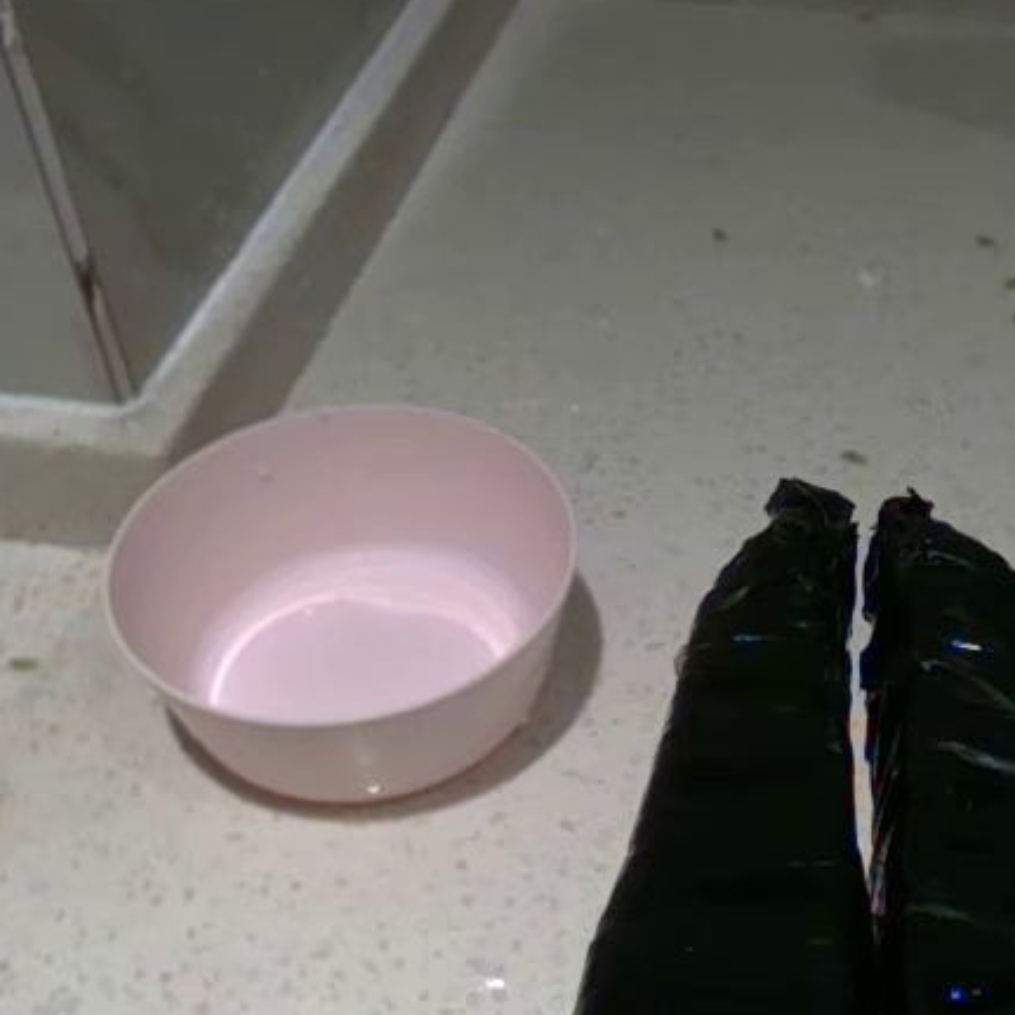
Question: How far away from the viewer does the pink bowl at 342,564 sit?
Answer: About 0.441 m.

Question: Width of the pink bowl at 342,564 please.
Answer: Best guess: 0.115 m.

